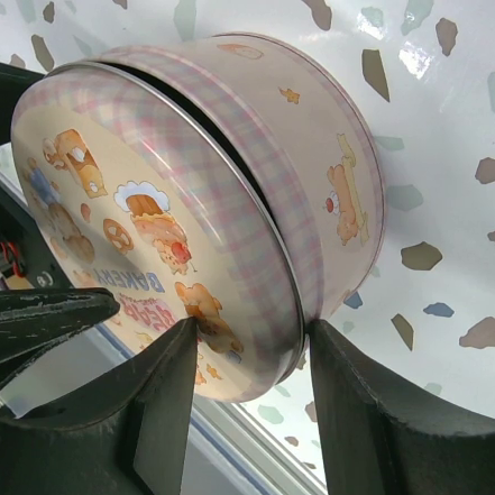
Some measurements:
<question>Forward distance along the gripper's pointing direction, fingertips to the round lid near (148,216)?</question>
<answer>I'd say 0.5 in.</answer>
<question>Does the round lid near (148,216) lie on the left-hand or right-hand side of the gripper?</question>
<answer>Left, I think.</answer>
